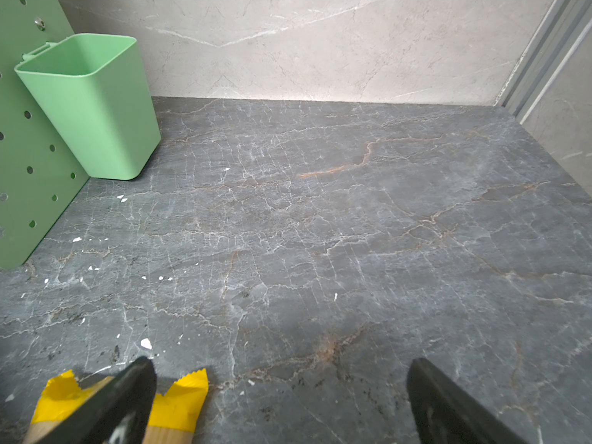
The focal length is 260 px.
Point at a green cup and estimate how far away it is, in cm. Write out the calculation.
Pixel: (93, 105)
Edges: (58, 132), (144, 71)
Size in pixels = √((144 − 58)² + (132 − 71)²) = 105 px
Physical size ≈ 9.3 cm
Depth = focal length × physical size ÷ size in pixels = 260 × 9.3 ÷ 105 = 23.0 cm
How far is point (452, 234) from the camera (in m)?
0.231
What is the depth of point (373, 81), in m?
0.403
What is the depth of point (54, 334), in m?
0.176
